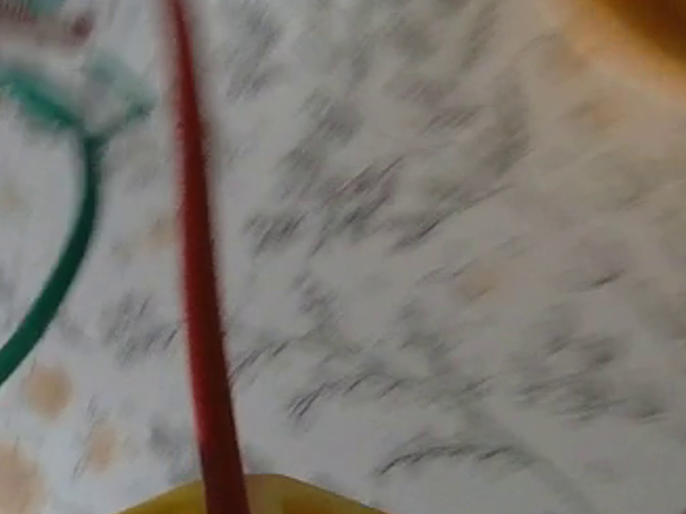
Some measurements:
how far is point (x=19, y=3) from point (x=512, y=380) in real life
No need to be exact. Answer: 20 cm
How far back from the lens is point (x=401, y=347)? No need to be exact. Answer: 24 cm
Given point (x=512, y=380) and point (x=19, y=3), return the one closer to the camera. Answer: Point (x=512, y=380)
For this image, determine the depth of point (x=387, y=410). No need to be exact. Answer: 24 cm
